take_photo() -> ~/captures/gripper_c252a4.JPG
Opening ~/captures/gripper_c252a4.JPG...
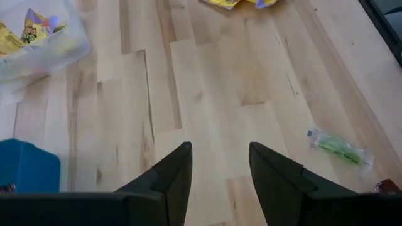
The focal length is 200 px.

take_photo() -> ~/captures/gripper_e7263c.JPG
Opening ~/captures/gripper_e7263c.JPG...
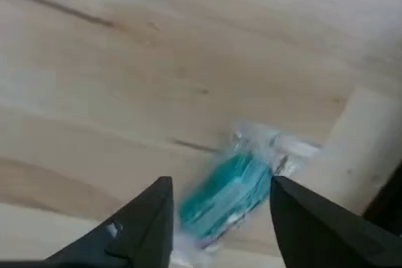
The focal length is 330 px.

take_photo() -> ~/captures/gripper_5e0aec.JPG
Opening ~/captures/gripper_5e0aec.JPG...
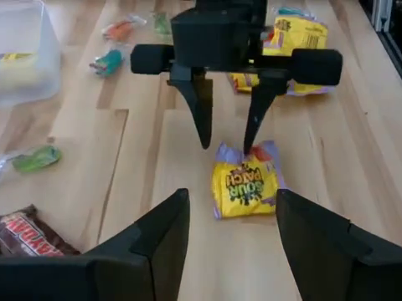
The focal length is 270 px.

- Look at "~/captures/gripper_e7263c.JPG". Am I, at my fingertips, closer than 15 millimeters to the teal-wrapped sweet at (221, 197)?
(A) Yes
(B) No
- B
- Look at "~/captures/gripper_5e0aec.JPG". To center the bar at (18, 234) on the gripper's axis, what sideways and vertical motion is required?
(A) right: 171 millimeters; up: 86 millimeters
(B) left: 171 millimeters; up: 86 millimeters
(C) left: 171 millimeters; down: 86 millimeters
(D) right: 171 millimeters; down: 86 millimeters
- C
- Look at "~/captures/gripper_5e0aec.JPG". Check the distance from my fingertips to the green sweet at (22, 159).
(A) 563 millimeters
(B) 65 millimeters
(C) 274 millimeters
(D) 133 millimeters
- C
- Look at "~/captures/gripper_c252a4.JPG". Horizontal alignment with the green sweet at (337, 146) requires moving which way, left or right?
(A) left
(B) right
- B
